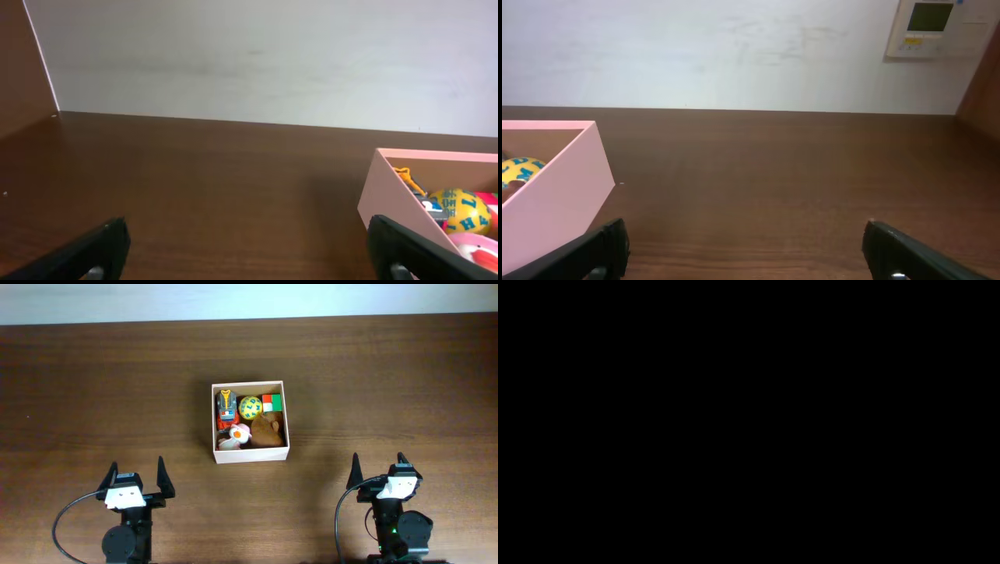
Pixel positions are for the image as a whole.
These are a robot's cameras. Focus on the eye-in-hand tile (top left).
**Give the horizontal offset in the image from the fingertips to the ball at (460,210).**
9.6 inches to the right or so.

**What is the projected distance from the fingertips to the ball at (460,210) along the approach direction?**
The ball at (460,210) is 6.0 inches ahead.

